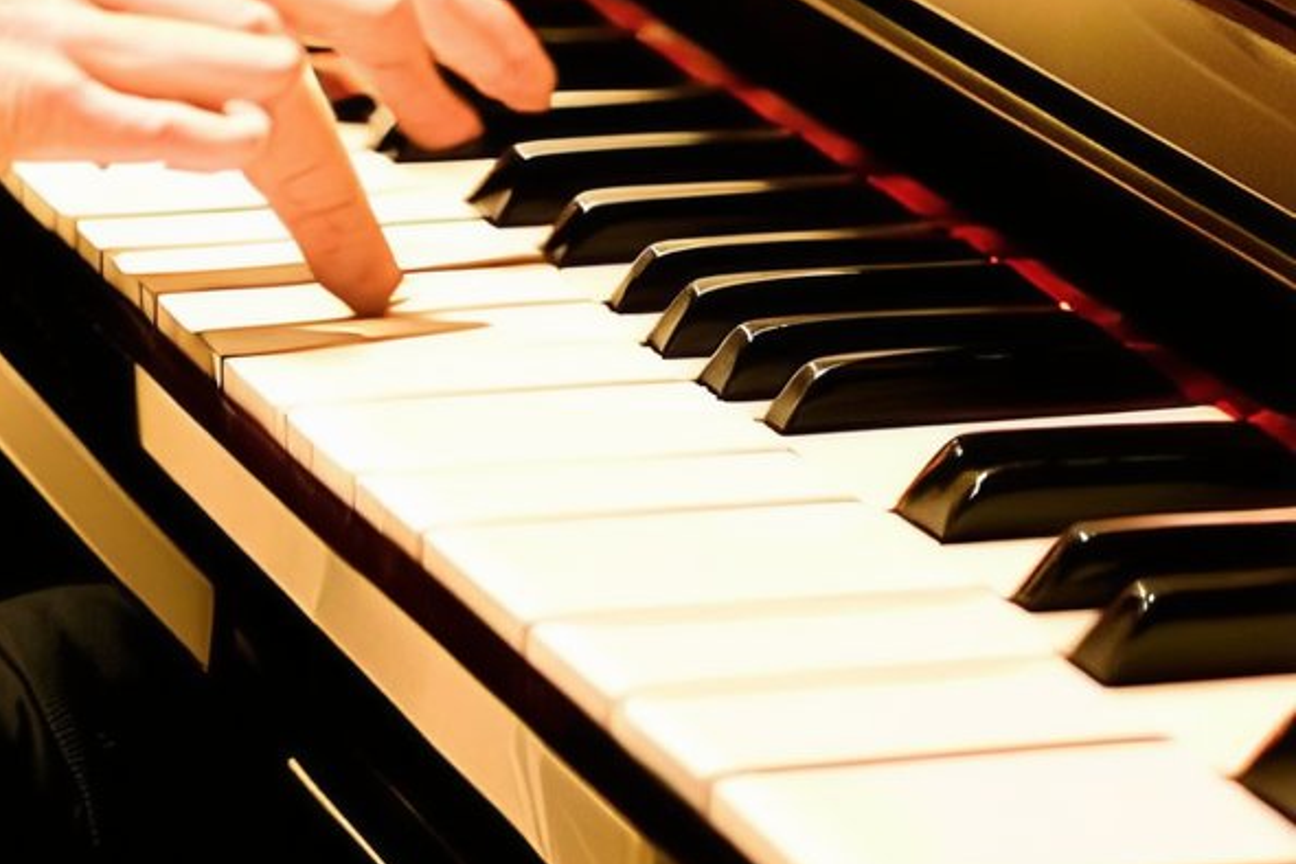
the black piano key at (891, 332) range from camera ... 101.5 cm
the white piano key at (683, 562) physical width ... 1.8 cm
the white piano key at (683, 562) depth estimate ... 92.2 cm
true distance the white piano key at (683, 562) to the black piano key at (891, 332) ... 11.5 cm
